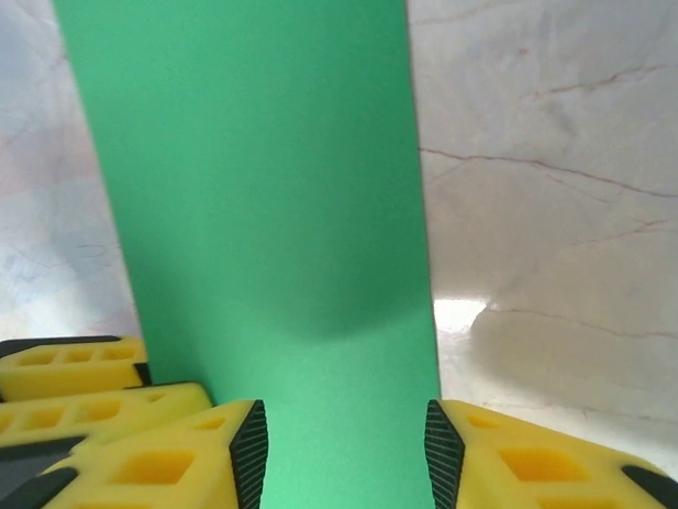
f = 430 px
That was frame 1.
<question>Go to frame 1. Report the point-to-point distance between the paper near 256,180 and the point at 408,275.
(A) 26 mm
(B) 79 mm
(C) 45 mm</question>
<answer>(C)</answer>
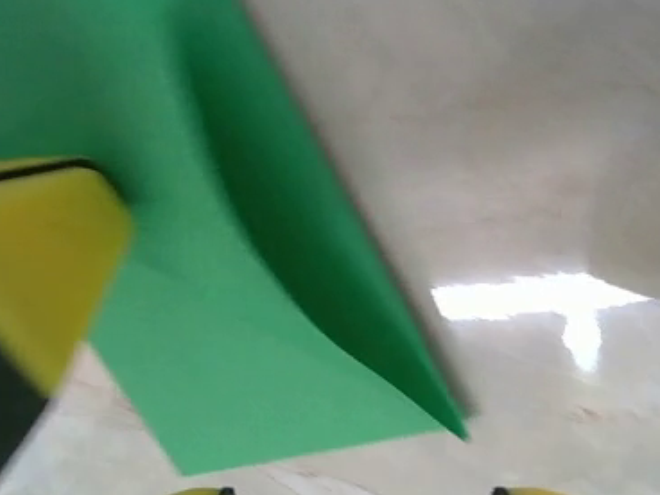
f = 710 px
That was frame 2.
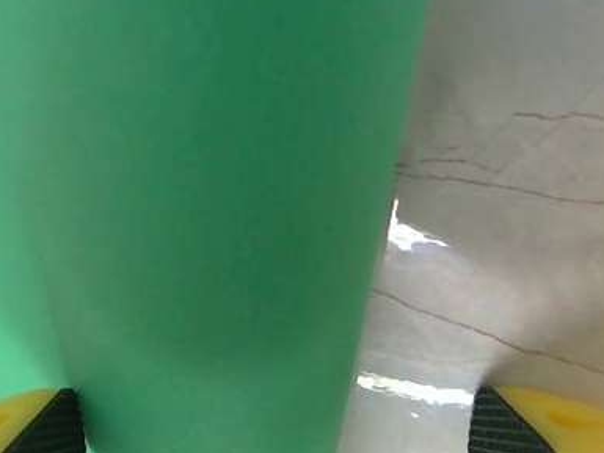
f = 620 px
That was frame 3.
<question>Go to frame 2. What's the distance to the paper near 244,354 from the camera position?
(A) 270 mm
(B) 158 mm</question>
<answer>(B)</answer>
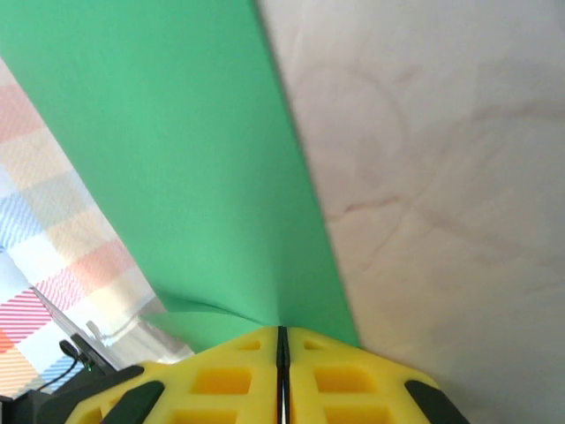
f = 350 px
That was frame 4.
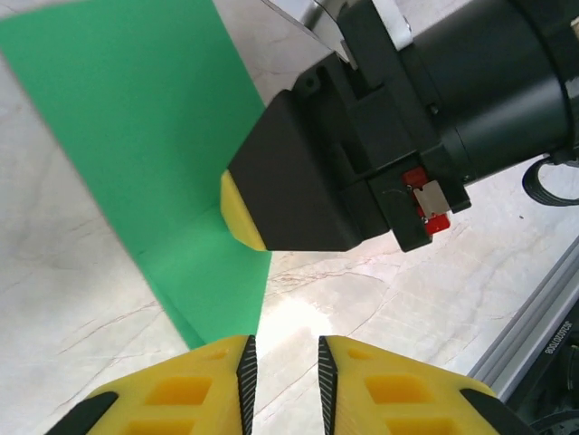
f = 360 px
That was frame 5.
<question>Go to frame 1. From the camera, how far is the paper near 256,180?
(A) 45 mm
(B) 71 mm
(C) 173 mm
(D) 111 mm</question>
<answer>(D)</answer>
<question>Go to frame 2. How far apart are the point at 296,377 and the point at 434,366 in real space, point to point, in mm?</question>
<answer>34 mm</answer>
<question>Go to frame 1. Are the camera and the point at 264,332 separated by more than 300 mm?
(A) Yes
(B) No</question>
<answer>(B)</answer>
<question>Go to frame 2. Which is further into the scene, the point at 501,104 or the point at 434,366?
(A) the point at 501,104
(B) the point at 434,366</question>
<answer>(B)</answer>
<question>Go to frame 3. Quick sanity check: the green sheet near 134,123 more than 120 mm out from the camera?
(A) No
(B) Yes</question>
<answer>(A)</answer>
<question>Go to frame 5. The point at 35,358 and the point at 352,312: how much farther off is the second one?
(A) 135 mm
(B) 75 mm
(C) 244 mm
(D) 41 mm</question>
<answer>(B)</answer>
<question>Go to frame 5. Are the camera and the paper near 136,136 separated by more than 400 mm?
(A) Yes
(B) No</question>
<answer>(B)</answer>
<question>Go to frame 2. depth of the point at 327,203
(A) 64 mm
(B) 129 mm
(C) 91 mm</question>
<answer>(B)</answer>
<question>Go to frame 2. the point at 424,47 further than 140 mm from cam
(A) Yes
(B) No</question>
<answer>(B)</answer>
